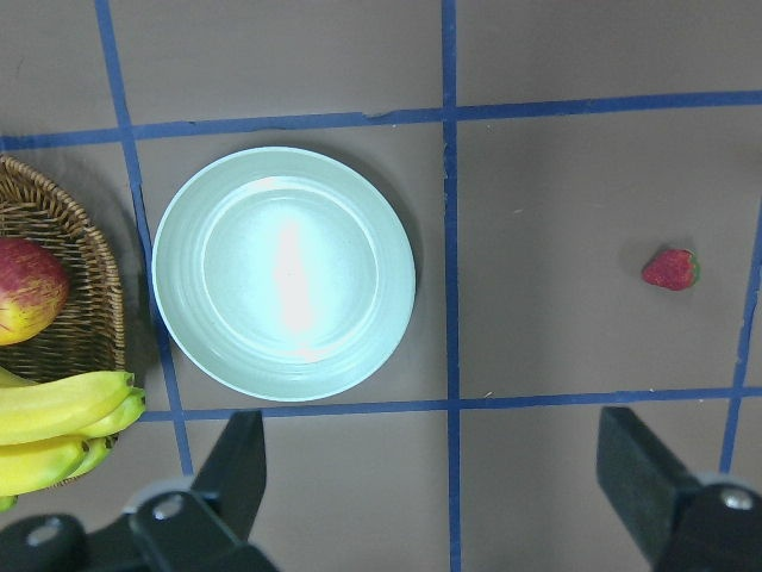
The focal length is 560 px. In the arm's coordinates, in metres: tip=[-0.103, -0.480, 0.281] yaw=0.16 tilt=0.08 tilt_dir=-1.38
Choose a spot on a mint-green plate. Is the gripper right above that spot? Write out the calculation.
Mint-green plate: pixel (283, 268)
Where the gripper would land: (412, 231)
Error right in the picture ≈ -0.098 m
Error up in the picture ≈ -0.026 m
Picture right, in the arm's axes = (cos(yaw), sin(yaw)) = (cos(0.16), sin(0.16)) = (0.987, 0.159)
Picture up, in the arm's axes = (-sin(yaw), cos(yaw)) = (-0.159, 0.987)
Move = error right · picture right + error up · picture up = -0.098 · (0.987, 0.159) + (-0.026) · (-0.159, 0.987) = (-0.093, -0.041) m
Goal = tip + move = (-0.103, -0.480) + (-0.093, -0.041) = (-0.196, -0.521) m
Distance to move = √((-0.093)² + (-0.041)²) = 0.102 m
Lined up (within 0.02 m)? 0.102 ≥ 0.02, so no
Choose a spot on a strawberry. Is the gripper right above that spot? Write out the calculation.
Strawberry: pixel (673, 268)
Where the gripper would land: (412, 231)
Error right in the picture ≈ 0.192 m
Error up in the picture ≈ -0.025 m
Picture right, in the arm's axes = (cos(yaw), sin(yaw)) = (cos(0.16), sin(0.16)) = (0.987, 0.159)
Picture up, in the arm's axes = (-sin(yaw), cos(yaw)) = (-0.159, 0.987)
Move = error right · picture right + error up · picture up = 0.192 · (0.987, 0.159) + (-0.025) · (-0.159, 0.987) = (0.193, 0.006) m
Goal = tip + move = (-0.103, -0.480) + (0.193, 0.006) = (0.090, -0.474) m
Distance to move = √(0.193² + 0.006²) = 0.193 m
Lined up (within 0.02 m)? 0.193 ≥ 0.02, so no
